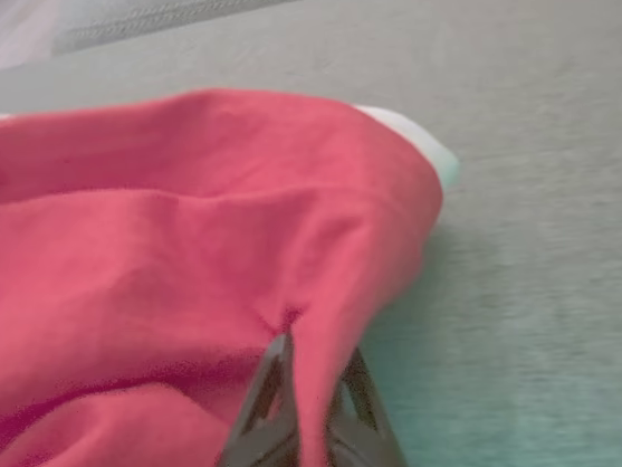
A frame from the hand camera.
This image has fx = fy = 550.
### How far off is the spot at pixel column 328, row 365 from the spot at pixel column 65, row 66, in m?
approximately 0.267 metres

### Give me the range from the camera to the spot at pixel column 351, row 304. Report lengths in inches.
approximately 3.5 inches

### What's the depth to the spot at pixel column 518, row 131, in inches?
approximately 6.6 inches

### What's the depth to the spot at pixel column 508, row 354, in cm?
approximately 11.2 centimetres

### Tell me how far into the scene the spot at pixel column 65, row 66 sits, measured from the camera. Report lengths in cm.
approximately 29.1 centimetres

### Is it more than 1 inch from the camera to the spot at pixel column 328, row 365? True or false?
true

